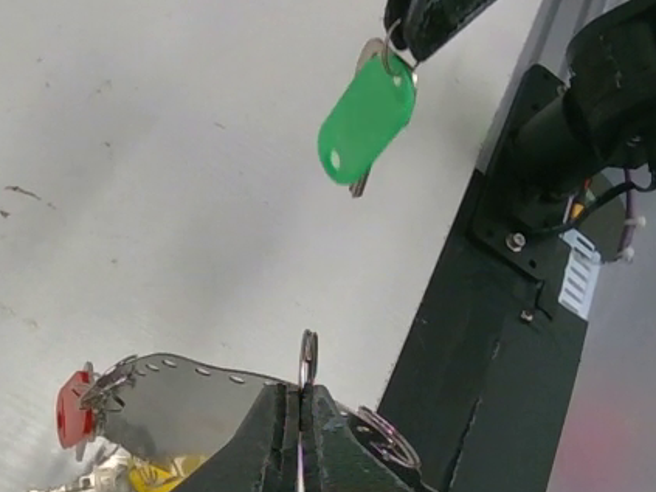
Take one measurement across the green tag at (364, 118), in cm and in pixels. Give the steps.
Real size ≈ 2.1 cm
Edge pixels: (339, 99), (393, 139)
Size in the image = √((393 - 339)² + (139 - 99)²) = 67 px
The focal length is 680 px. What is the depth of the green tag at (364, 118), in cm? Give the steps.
Depth = focal length · real size / size in the image = 680 · 2.1 / 67 = 21.3 cm
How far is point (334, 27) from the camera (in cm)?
48.1
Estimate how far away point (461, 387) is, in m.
0.428
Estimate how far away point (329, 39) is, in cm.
47.6
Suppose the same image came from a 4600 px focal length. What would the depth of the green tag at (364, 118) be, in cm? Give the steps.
Depth = focal length · real size / size in the image = 4600 · 2.1 / 67 = 144.2 cm
